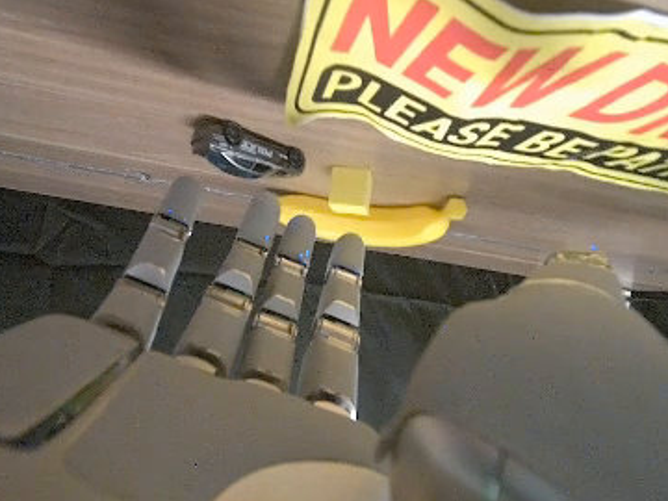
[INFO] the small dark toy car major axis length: 2.7 inches
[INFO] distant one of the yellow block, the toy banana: the toy banana
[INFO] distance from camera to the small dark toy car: 9.6 inches
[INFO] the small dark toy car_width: 1.0 inches
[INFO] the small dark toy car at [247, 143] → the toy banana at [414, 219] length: 7.0 inches
